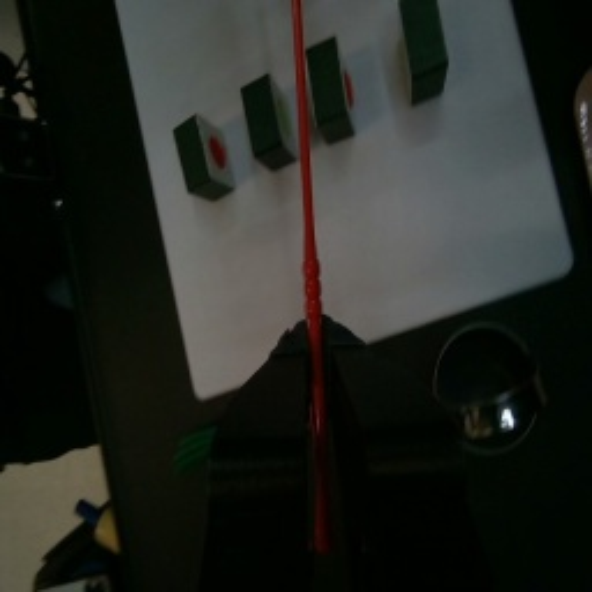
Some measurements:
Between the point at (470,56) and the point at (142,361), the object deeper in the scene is the point at (142,361).
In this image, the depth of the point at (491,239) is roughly twenty-three centimetres.
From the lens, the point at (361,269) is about twenty-six centimetres away.
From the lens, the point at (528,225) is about twenty-three centimetres away.
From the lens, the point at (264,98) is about twenty-four centimetres away.
